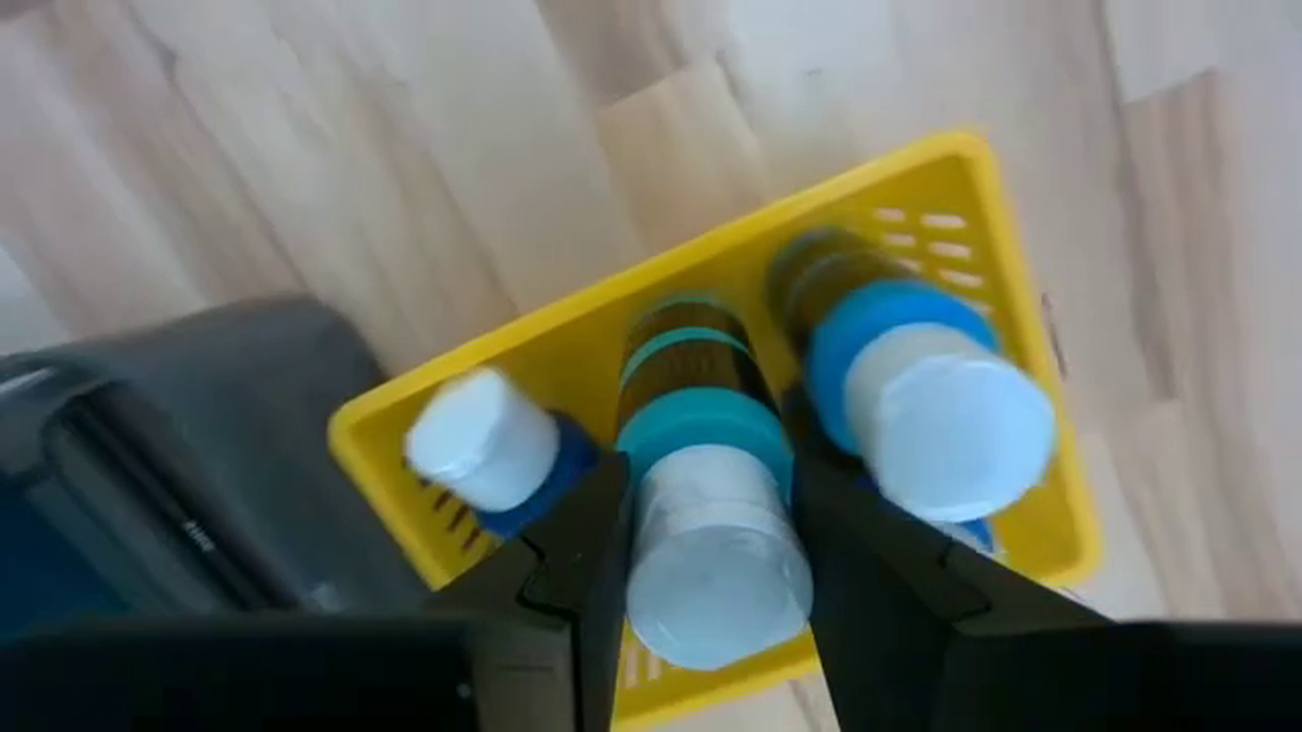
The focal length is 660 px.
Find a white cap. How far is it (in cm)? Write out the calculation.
Position in the image: (481, 436)
Edges: (430, 401), (541, 483)
Size in pixels = √((541 - 430)² + (483 - 401)²) = 138 px
Physical size ≈ 3.1 cm
Distance from the camera = focal length · physical size / size in pixels = 660 · 3.1 / 138 = 14.8 cm
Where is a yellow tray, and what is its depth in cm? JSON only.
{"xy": [920, 200], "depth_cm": 15.0}
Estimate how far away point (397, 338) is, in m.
0.204
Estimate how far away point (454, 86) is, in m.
0.179
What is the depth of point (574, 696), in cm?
6.2
